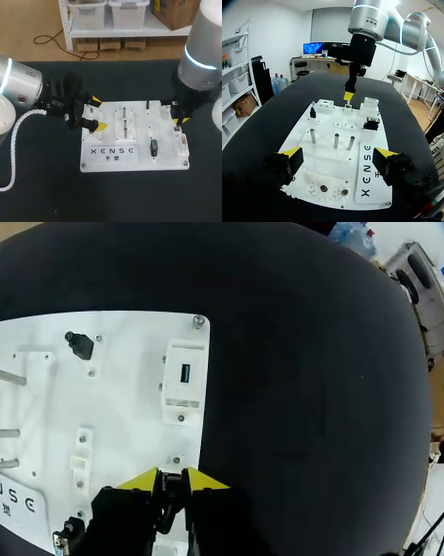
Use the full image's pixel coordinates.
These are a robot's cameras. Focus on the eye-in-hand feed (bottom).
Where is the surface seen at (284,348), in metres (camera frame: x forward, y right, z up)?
(0.178, 0.057, 0.036)

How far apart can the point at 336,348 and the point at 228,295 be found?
12.2 centimetres

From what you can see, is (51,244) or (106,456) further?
(51,244)

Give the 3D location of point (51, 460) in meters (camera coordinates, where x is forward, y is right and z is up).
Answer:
(0.120, -0.140, -0.060)

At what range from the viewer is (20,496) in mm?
104

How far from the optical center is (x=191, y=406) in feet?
0.427

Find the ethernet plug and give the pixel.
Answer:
[171, 499]

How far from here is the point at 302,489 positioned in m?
0.160

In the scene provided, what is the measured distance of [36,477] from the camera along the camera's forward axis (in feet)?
0.372

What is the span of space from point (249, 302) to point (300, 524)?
0.699ft

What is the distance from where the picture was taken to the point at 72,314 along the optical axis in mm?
147

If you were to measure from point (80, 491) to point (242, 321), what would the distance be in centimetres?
20.0

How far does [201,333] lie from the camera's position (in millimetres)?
160

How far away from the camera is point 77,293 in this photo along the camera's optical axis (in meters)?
0.156

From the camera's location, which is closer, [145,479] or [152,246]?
[145,479]

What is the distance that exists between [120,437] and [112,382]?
0.043 metres

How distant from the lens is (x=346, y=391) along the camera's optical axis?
18.3 centimetres

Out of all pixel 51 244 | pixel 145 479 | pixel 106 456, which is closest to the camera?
pixel 145 479
